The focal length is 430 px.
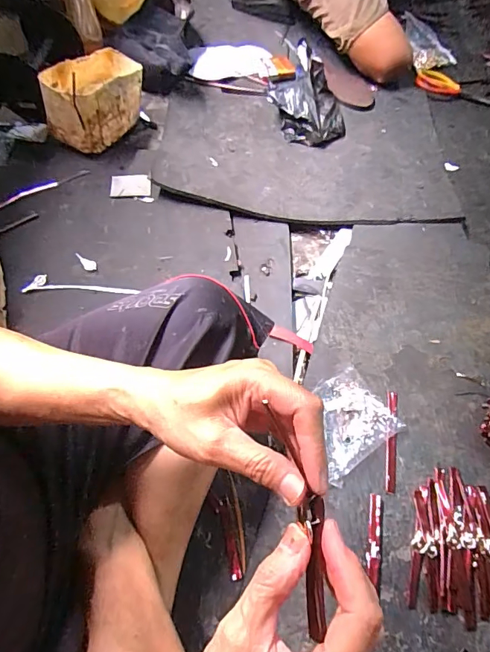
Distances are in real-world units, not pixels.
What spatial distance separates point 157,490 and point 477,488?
42.2cm

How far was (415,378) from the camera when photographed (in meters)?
0.646

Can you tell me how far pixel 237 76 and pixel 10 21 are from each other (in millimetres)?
488

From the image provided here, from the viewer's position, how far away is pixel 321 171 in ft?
2.967

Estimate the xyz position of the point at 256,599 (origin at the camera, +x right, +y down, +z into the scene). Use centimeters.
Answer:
(0.6, 14.5, 22.3)

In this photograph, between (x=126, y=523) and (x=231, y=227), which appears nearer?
(x=126, y=523)

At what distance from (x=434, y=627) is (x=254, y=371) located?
44.4 cm

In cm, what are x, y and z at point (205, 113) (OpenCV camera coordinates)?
(-8.3, -46.0, 95.1)

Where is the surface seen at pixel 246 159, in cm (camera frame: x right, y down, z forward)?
(0.5, -34.4, 90.2)

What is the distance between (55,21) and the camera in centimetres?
93.7

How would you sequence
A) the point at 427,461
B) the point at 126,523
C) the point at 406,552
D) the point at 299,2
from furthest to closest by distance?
the point at 299,2 > the point at 427,461 > the point at 406,552 > the point at 126,523

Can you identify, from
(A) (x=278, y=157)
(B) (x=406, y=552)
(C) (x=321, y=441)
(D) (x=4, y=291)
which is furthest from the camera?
(A) (x=278, y=157)

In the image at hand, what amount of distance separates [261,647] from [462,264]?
0.692 m

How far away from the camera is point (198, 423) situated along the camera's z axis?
0.266 metres

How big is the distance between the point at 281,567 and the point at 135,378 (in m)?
0.159

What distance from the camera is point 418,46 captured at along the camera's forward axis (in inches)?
44.97

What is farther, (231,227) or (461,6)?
(461,6)

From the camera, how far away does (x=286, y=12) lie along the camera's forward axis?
1114 mm

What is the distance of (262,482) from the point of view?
0.250 m

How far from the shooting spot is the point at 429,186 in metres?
0.845

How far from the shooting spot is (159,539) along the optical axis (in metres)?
0.454

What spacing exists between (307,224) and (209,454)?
636 millimetres
